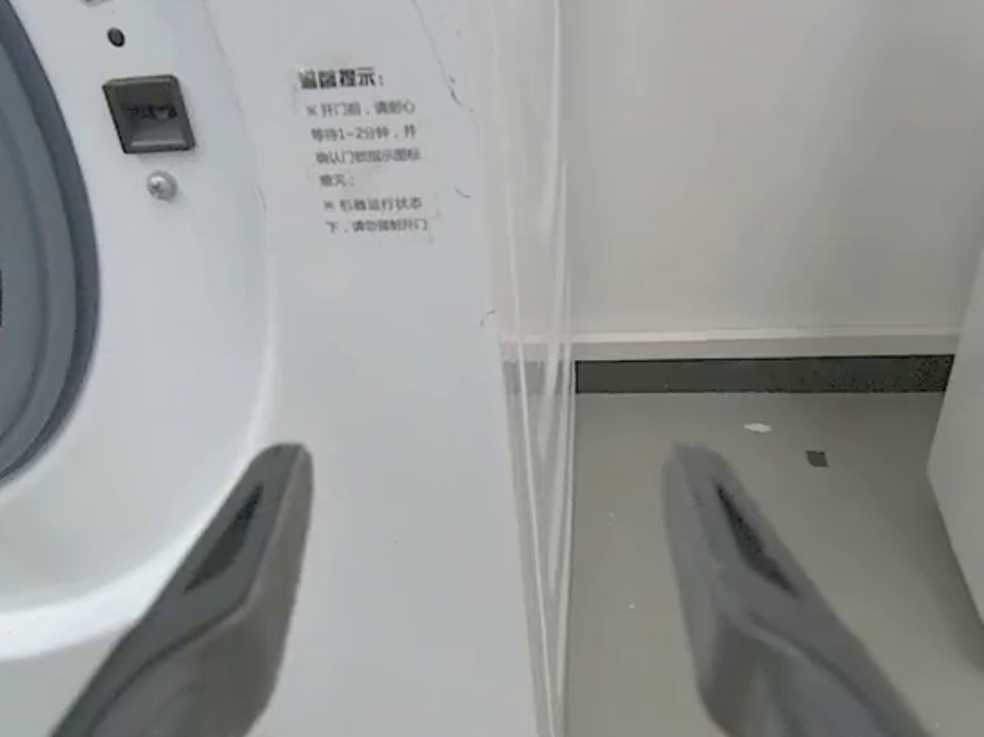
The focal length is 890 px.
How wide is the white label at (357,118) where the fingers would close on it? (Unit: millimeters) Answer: approx. 32 millimeters
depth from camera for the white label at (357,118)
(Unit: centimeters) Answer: approx. 23.3 centimeters
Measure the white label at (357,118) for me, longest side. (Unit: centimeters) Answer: approx. 4.7 centimeters
